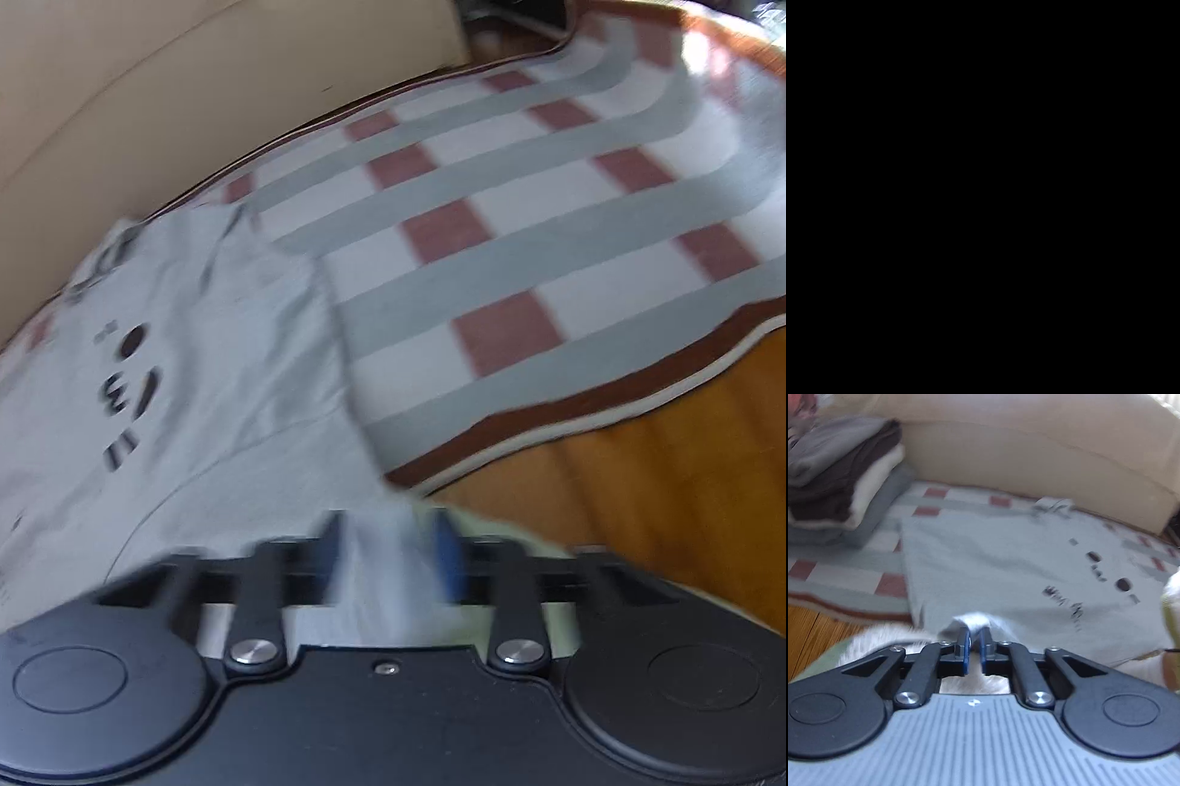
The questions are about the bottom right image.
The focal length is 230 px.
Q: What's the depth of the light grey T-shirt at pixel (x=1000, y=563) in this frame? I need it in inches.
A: Looks like 19.3 inches.
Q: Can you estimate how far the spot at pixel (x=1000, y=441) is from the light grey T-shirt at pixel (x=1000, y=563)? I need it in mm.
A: About 386 millimetres apart.
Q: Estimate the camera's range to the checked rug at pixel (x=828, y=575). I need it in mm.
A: Close to 386 millimetres.
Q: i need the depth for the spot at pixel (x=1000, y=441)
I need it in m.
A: I'd say 0.561 metres.
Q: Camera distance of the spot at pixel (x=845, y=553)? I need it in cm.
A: Its depth is about 42.9 centimetres.
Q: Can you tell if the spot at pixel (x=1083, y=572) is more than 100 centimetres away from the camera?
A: no
